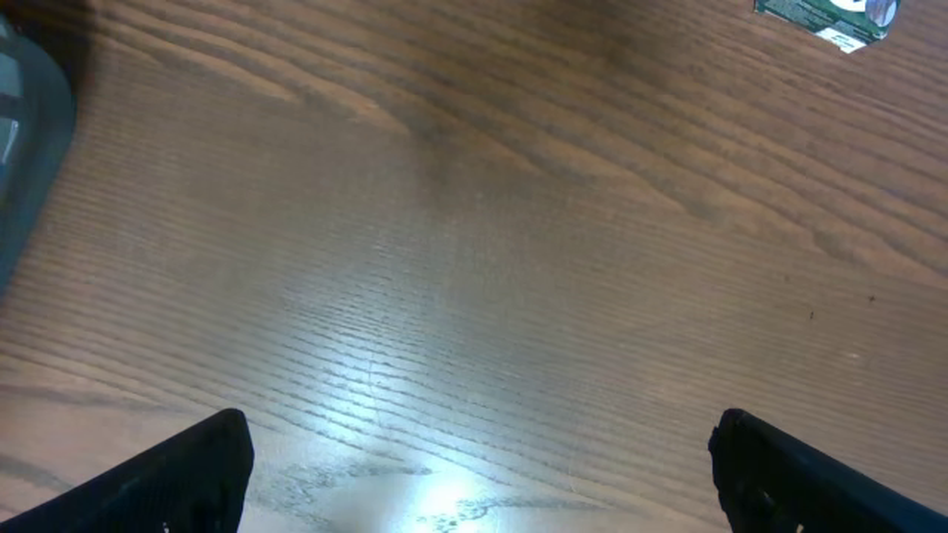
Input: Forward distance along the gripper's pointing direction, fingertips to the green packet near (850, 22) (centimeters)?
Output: 20.8 cm
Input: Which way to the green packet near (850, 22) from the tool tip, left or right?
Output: Right
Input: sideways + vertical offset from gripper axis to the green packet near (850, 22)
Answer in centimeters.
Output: Right 19.5 cm, then up 7.8 cm
